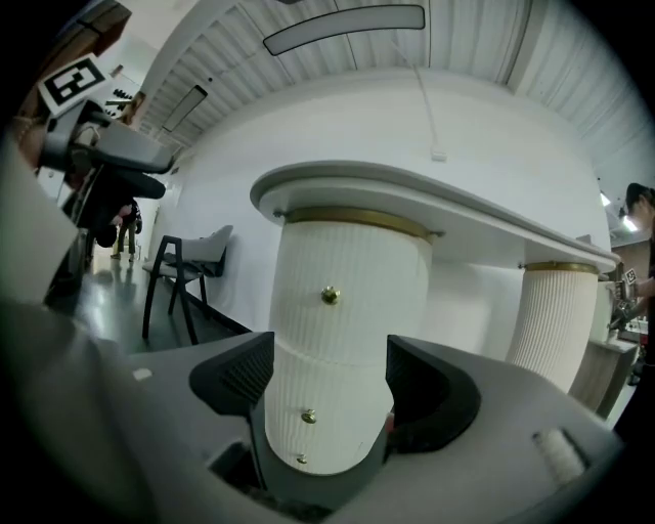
Depth-wise, how much farther is the spot at pixel (259, 290) than the small gold knob at pixel (331, 297)? Answer: Looks like 700 millimetres.
Along the viewing direction, how far away is the spot at pixel (417, 175)? Answer: That's 159 millimetres.
Depth check: is the spot at pixel (216, 173) in front of the spot at pixel (317, 320) from the camera's point of view? Reply YES or NO. Answer: NO
Depth reading at the spot at pixel (223, 130)? Answer: Depth: 1401 millimetres.
Camera-to-spot at pixel (367, 369) range? Answer: Roughly 215 millimetres.
Give the depth of the spot at pixel (419, 180) relative to the camera. Answer: Around 162 millimetres.
How far off is the small gold knob at pixel (331, 297) from the spot at pixel (419, 180)? Answer: Best guess: 189 millimetres.
I'm wondering how far the spot at pixel (259, 290) is from the spot at pixel (367, 369). Answer: They're about 859 millimetres apart.
